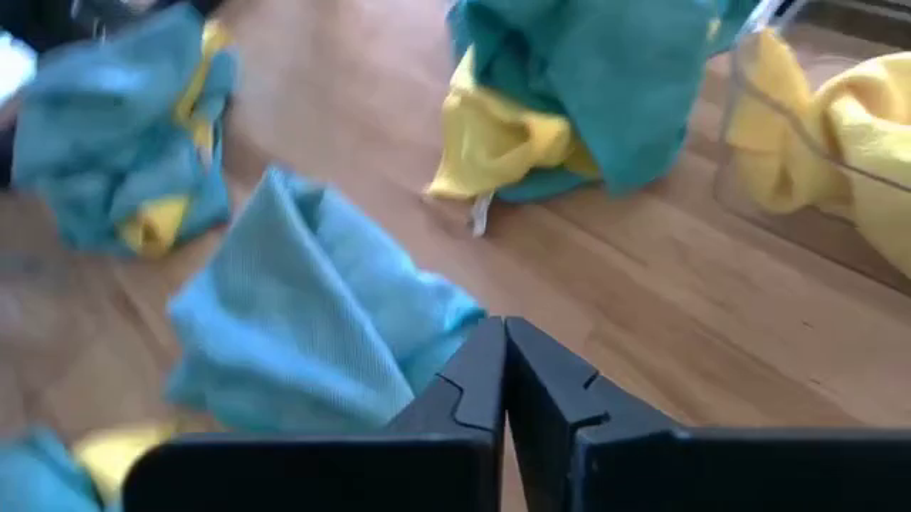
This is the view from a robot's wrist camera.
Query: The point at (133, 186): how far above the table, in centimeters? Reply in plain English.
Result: Relative to the table, the height of the point at (133, 186) is 4.1cm.
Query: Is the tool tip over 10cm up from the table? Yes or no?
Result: Yes
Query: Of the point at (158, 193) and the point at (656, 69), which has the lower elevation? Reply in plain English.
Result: The one that's lower is the point at (158, 193).
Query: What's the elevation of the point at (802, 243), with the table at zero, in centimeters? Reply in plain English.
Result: Measured up from the table, the point at (802, 243) is at 0.0cm.
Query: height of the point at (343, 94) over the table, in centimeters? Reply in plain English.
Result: Relative to the table, the height of the point at (343, 94) is 0.0cm.
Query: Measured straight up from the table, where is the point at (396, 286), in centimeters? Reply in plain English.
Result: The point at (396, 286) is 3.7cm above the table.
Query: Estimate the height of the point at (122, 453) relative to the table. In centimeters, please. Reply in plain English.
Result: The point at (122, 453) is 2.5cm above the table.
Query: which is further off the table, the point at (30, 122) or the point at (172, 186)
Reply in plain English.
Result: Of the point at (30, 122) and the point at (172, 186), the point at (30, 122) is higher.
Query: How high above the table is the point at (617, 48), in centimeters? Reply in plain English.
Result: The point at (617, 48) is 7.3cm above the table.
